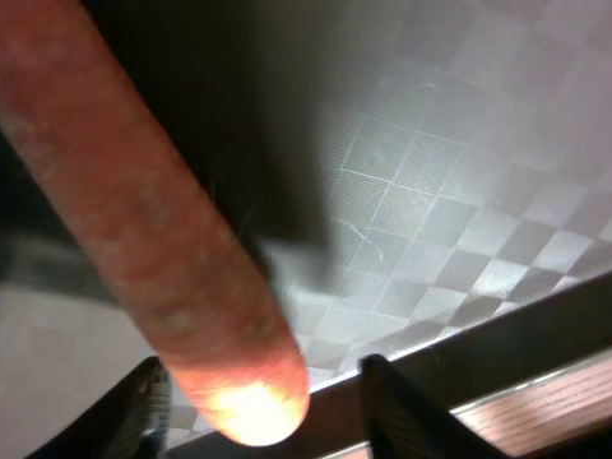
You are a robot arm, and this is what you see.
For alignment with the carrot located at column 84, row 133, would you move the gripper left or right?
left
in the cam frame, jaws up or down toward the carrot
up
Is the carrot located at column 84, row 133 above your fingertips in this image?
yes
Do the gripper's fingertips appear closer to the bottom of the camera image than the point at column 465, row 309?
yes
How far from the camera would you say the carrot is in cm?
6.0
